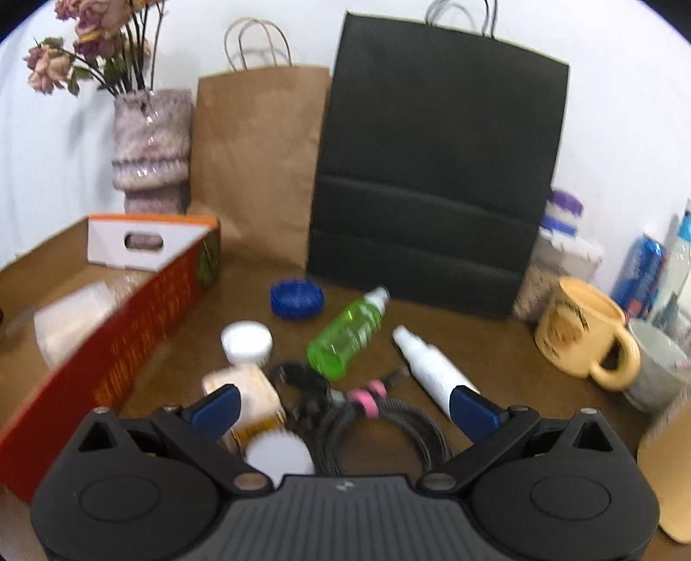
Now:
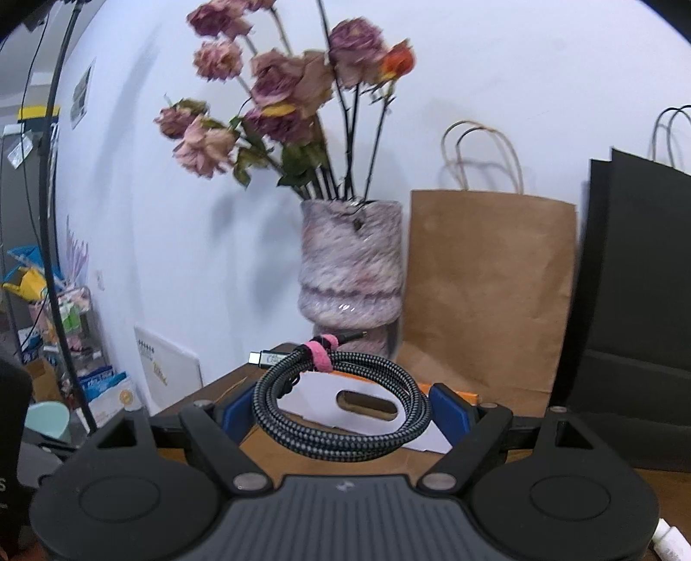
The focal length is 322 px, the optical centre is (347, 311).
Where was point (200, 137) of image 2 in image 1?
[45, 65]
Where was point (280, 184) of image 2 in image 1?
[99, 88]
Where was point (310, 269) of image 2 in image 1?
[114, 148]
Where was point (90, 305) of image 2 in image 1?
out of view
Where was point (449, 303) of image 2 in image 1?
[218, 160]
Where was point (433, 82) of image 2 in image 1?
out of view
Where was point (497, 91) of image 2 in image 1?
out of view
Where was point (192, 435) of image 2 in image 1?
on the gripper
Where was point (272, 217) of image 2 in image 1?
[109, 122]
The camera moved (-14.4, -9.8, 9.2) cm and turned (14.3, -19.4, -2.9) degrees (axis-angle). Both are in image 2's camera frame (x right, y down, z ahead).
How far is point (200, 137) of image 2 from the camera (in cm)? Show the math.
Same point in image 1: (45, 65)
Lens distortion: too large to triangulate
Estimated depth: about 28.0 cm
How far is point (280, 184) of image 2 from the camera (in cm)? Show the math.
Same point in image 1: (99, 88)
Lens distortion: too large to triangulate
Estimated depth: about 35.1 cm
